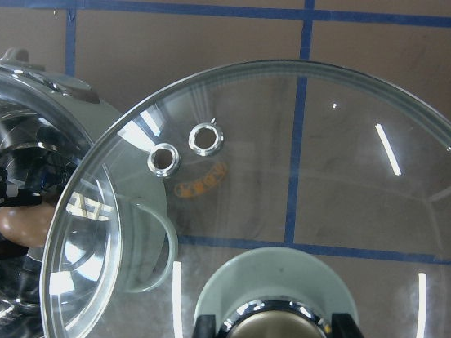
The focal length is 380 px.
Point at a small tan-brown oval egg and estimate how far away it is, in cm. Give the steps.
Pixel: (24, 224)
Edges: (25, 206), (25, 246)
Size in pixels = 246 - 206 = 40 px
Physical size ~ 3.3 cm
Depth = focal length * physical size / size in pixels = 380 * 3.3 / 40 = 31.4 cm
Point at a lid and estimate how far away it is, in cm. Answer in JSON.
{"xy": [294, 183], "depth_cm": 38.2}
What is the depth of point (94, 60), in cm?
39.0
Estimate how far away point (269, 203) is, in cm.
38.0
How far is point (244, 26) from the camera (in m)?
0.378
